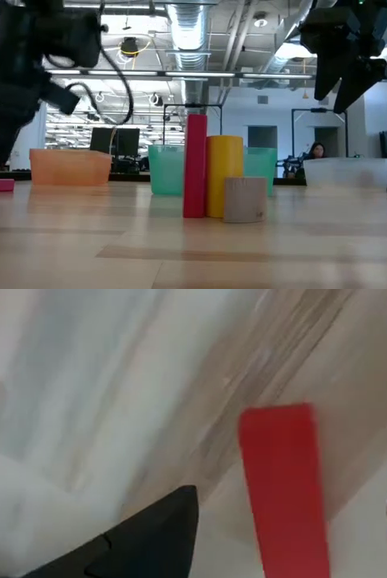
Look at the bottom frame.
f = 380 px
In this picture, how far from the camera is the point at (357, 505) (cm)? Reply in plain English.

In camera coordinates, the point at (357, 505) has a depth of 13.7 centimetres.

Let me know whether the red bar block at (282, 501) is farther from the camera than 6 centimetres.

Yes

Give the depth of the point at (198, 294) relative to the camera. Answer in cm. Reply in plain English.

In camera coordinates, the point at (198, 294) has a depth of 12.3 centimetres.

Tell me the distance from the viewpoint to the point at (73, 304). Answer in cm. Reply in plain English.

The range from the camera to the point at (73, 304) is 13.6 centimetres.

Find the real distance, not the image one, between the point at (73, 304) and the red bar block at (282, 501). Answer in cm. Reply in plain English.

distance from the point at (73, 304) to the red bar block at (282, 501) is roughly 9.7 centimetres

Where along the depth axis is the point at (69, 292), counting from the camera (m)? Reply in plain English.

Looking through the camera, the point at (69, 292) is about 0.135 metres away.

